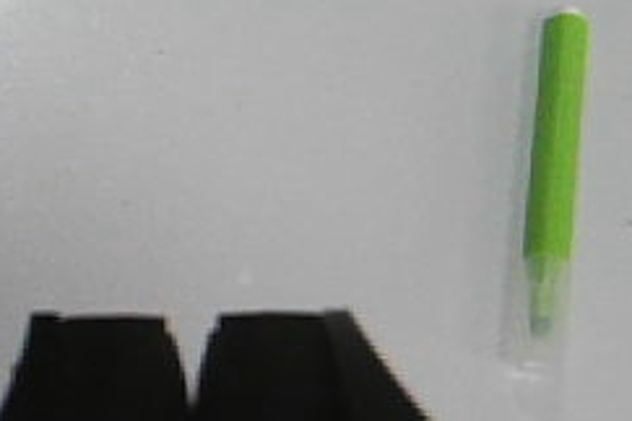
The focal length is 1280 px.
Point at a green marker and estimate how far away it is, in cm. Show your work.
Location: (563, 50)
Endpoints: (541, 342), (565, 10)
Size in pixels = √((565 − 541)² + (342 − 10)²) = 333 px
Physical size ≈ 11.7 cm
Distance from the camera = focal length × physical size / size in pixels = 1280 × 11.7 / 333 = 45.0 cm
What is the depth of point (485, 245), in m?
0.43
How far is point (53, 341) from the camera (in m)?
0.11
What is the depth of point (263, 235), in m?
0.43
